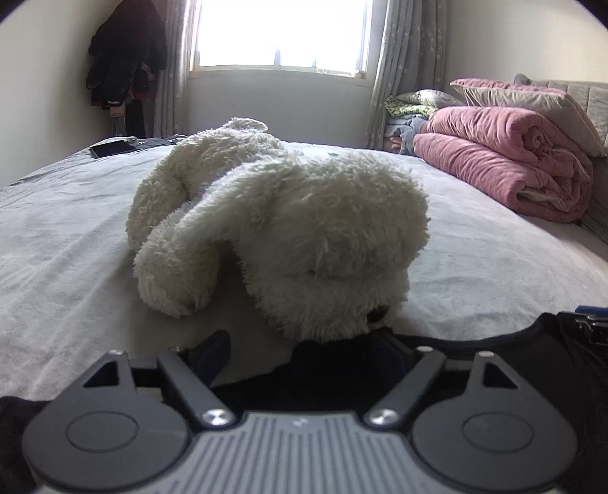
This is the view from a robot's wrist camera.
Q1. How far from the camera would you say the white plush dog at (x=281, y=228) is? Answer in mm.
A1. Somewhere near 139 millimetres.

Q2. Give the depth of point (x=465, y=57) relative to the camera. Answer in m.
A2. About 1.400 metres from the camera.

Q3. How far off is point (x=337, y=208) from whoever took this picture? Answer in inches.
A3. It's 5.3 inches away.

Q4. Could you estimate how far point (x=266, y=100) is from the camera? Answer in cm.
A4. 186.8 centimetres or so.

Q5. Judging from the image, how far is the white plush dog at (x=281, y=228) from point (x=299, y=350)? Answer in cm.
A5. Approximately 6.7 centimetres.

